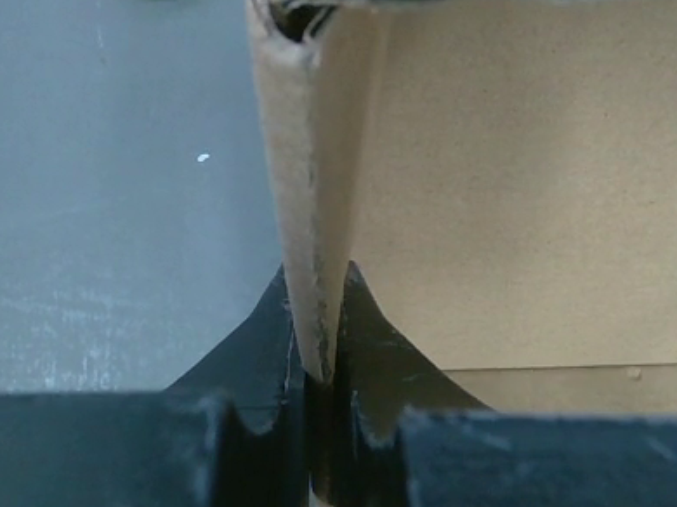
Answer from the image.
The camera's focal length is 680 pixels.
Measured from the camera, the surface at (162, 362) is 0.225m away.
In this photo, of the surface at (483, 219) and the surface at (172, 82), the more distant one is the surface at (172, 82).
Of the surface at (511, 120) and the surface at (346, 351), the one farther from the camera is the surface at (511, 120).
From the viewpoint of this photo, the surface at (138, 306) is 0.227m away.
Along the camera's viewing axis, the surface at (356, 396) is 0.079m out.
